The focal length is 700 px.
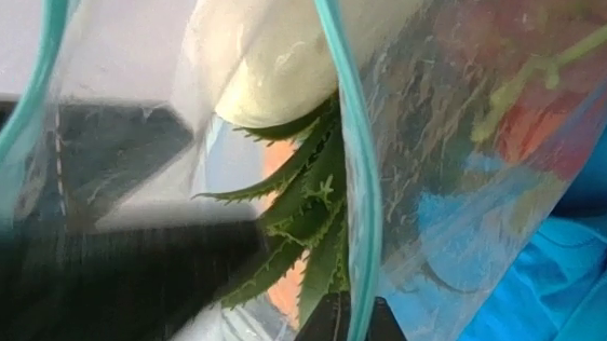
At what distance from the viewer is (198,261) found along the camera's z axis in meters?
0.13

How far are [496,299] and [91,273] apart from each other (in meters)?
0.25

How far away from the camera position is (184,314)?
12.8 centimetres

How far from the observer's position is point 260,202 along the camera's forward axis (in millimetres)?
137

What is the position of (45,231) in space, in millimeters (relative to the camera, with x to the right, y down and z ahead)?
(-40, 10, 111)

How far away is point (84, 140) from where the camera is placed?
0.14m

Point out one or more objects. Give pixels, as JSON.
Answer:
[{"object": "zip-top bag", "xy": [488, 59]}]

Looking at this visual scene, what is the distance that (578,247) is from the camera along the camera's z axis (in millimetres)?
259

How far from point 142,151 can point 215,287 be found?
0.126 ft

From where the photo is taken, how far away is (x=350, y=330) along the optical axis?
115 millimetres

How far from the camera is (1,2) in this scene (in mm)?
464

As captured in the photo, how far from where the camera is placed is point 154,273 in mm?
122

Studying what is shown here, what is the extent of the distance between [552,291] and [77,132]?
21.4cm

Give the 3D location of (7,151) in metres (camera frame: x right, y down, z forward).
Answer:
(-0.053, -0.003, 0.129)
